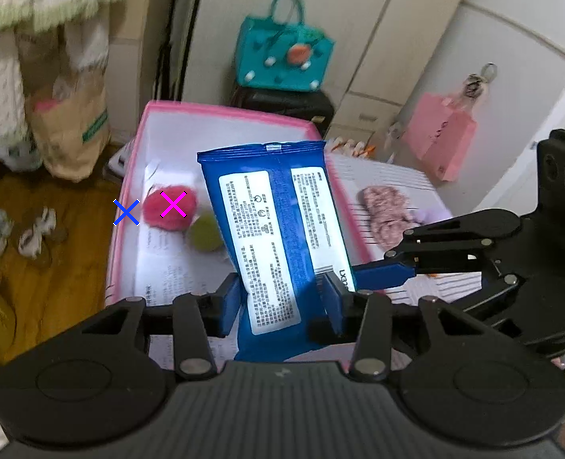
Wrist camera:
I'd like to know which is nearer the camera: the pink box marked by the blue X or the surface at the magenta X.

pink box marked by the blue X

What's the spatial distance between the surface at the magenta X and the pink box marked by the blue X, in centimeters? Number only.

9.6

